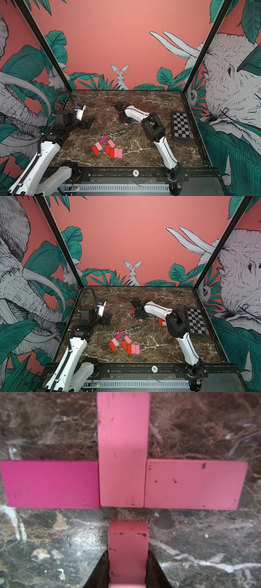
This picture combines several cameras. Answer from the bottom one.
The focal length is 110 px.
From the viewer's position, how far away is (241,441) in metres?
0.080

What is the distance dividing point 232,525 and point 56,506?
0.136m

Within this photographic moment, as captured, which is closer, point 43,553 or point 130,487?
point 130,487

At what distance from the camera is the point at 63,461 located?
0.213 ft

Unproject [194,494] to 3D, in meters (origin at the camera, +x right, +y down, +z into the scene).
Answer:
(0.040, 0.003, 0.072)

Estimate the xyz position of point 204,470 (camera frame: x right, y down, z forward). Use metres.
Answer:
(0.045, -0.011, 0.069)

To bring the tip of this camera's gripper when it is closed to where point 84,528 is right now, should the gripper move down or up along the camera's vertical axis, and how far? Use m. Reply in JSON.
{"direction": "up", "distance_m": 0.023}

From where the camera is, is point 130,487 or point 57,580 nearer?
point 130,487

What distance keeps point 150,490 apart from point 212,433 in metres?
0.057

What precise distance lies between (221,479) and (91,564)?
0.117 metres

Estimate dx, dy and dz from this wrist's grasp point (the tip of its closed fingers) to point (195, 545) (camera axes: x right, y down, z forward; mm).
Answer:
(59, -8, 2)

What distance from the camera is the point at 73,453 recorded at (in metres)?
0.078

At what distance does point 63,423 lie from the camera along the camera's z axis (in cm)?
7.4

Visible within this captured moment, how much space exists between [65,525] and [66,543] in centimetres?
1.6

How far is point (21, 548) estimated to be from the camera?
0.092 meters

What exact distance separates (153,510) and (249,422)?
85 millimetres

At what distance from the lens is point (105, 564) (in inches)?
2.99

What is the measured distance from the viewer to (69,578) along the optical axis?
0.326ft

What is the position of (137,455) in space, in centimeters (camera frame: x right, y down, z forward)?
(0.4, -1.9, 6.5)

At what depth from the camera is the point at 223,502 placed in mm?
74

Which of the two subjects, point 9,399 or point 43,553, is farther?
point 43,553

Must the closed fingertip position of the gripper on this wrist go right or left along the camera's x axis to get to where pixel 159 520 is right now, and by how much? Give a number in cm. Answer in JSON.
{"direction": "right", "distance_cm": 2.7}

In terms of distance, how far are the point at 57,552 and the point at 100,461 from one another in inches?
3.38

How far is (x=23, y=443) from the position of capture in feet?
0.248

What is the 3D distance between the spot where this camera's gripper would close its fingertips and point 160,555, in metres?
0.029
